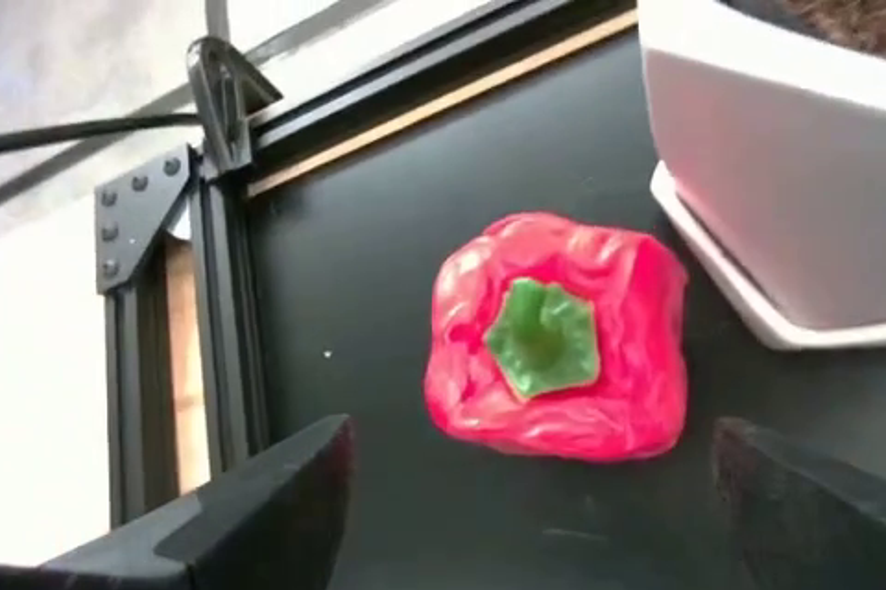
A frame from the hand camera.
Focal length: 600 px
Question: whats the distance to the red pepper from the gripper fingers
Report lengths in mm.
Answer: 38 mm

